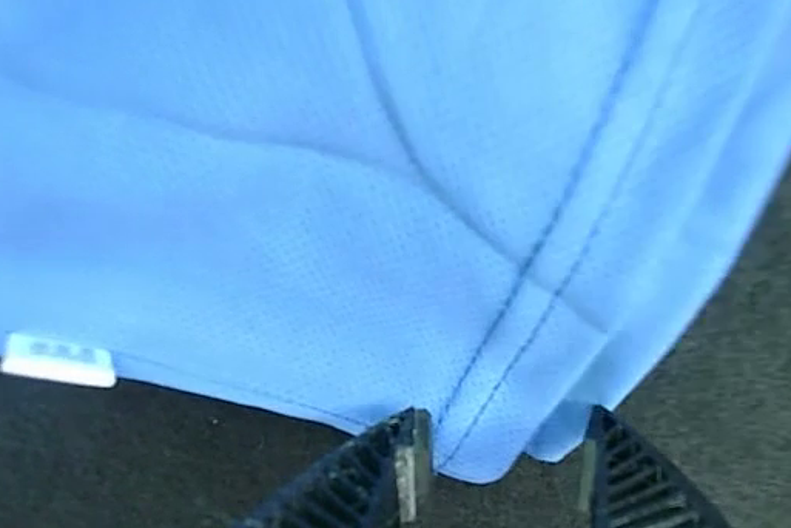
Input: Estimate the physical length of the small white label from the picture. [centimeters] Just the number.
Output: 2.0
